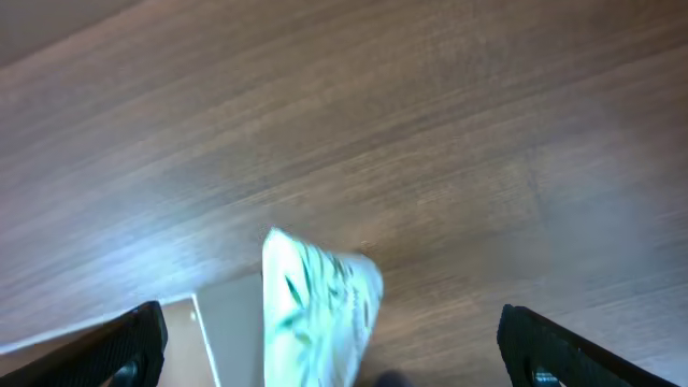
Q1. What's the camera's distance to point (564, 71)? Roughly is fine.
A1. It's roughly 29 centimeters from the lens.

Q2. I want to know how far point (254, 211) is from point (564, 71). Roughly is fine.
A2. Roughly 29 centimeters in a straight line.

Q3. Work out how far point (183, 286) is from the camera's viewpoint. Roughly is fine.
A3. Approximately 31 centimeters.

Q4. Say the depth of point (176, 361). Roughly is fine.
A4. About 30 centimeters.

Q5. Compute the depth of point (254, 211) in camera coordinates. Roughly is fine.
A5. 31 centimeters.

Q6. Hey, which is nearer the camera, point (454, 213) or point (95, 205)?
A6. The closer one is point (454, 213).

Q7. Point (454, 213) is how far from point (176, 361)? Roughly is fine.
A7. roughly 27 centimeters

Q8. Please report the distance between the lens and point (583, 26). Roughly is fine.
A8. 29 centimeters or so.

